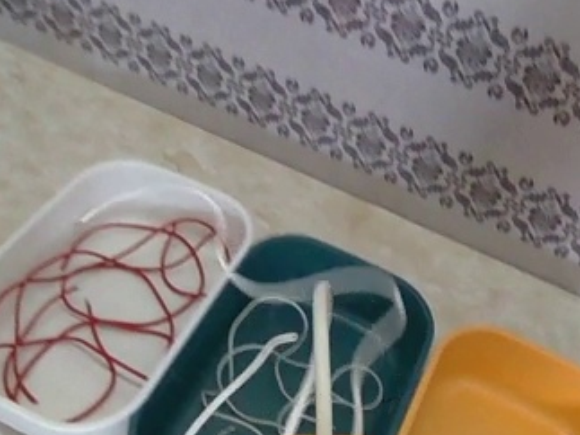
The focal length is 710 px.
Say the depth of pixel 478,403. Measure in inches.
22.9 inches or so.
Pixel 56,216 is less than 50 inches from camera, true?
yes
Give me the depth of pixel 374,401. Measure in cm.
Maybe 56.7 centimeters.
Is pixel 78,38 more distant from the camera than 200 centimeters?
no
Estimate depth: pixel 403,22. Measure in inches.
Roughly 23.5 inches.
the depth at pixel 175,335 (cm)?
58.4 centimeters.
